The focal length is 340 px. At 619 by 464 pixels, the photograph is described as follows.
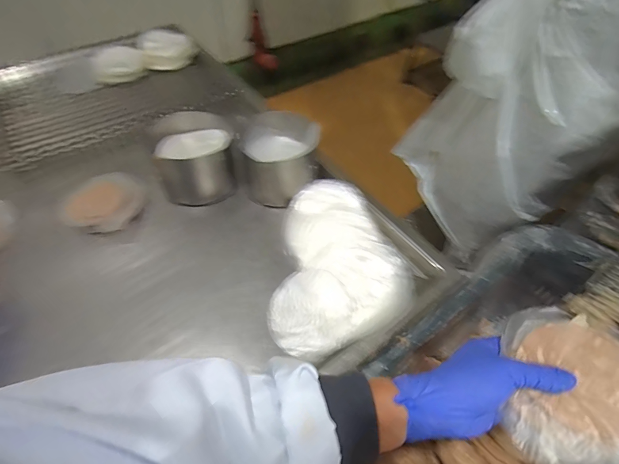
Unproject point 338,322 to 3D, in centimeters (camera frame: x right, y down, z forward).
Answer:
(4.0, 12.8, 47.8)

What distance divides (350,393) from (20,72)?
1140 mm

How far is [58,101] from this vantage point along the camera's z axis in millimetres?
809

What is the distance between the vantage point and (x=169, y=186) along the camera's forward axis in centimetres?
61.0

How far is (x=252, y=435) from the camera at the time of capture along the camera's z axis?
256 millimetres

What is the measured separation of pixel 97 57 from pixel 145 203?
1.945 ft

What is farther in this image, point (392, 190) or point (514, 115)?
point (392, 190)

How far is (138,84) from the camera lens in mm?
904

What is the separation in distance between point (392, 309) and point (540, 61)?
54.4 centimetres

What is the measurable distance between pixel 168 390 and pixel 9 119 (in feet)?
2.793

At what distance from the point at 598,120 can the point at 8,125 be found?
3.891 ft

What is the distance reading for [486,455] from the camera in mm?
437

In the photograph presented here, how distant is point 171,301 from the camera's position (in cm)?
51.6

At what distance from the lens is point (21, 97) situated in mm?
795

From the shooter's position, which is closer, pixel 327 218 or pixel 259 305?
pixel 259 305

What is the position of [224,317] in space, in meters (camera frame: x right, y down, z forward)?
(-0.126, 0.127, 0.504)

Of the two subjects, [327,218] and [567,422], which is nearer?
[567,422]

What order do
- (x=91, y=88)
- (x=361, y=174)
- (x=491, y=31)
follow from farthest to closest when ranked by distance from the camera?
(x=361, y=174), (x=91, y=88), (x=491, y=31)

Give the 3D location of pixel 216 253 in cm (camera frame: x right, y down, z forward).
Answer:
(-15.5, 3.7, 56.7)

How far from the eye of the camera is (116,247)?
21.79 inches

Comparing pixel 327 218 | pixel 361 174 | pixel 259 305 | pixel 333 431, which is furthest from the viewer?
pixel 361 174

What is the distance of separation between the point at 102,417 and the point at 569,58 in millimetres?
787

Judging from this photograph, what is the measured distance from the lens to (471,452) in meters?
0.448
